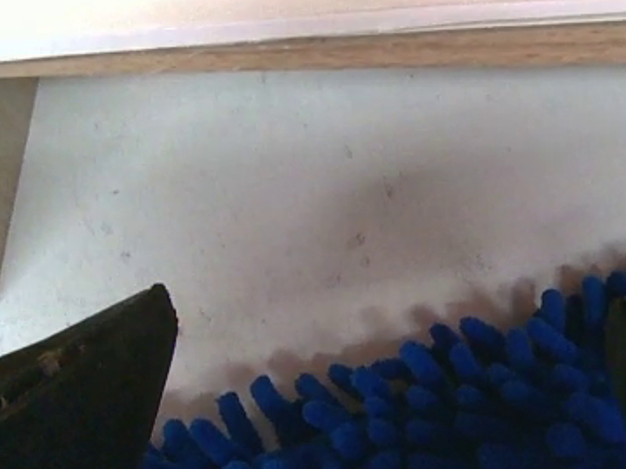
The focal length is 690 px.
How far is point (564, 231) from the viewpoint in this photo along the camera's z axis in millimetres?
227

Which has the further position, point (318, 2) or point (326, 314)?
point (326, 314)

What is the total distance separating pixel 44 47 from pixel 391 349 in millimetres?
139

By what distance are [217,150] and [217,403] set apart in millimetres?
92

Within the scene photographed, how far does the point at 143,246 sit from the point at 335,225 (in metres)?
0.063

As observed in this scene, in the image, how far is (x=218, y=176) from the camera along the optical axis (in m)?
0.244

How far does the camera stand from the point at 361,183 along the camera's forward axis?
24.0 cm

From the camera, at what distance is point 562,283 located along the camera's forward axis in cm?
21.9

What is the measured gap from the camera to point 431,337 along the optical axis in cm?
21.5

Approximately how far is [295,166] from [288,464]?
116 millimetres

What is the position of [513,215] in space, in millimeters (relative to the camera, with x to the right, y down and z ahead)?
(69, -7, 231)

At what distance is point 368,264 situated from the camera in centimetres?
22.7

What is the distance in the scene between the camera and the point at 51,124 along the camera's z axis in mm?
257

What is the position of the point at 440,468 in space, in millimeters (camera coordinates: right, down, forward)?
(28, 52, 151)

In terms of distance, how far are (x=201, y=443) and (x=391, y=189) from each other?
0.107 meters

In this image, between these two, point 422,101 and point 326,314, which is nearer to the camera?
point 326,314

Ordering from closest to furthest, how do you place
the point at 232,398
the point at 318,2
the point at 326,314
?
the point at 318,2 < the point at 232,398 < the point at 326,314

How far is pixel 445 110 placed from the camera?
251 mm

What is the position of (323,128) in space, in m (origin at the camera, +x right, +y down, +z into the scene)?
(0.004, -0.038, 0.250)

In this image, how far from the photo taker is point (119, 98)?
0.854 feet

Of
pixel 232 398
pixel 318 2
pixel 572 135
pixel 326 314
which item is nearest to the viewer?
pixel 318 2

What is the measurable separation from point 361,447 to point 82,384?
72 millimetres
